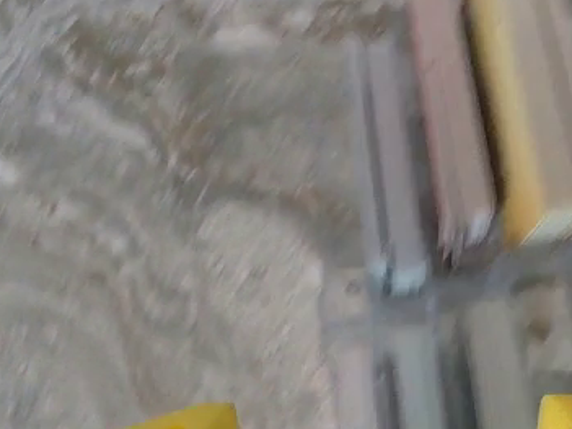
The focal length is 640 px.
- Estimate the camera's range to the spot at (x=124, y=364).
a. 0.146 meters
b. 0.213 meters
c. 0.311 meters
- c
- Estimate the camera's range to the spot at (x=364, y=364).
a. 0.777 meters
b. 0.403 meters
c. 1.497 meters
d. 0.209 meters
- d
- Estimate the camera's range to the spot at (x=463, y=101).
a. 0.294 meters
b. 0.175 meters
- b
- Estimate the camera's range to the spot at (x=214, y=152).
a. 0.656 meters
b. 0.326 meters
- b
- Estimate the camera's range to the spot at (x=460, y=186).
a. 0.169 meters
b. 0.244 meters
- a
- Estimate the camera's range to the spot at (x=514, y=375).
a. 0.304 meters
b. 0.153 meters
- b
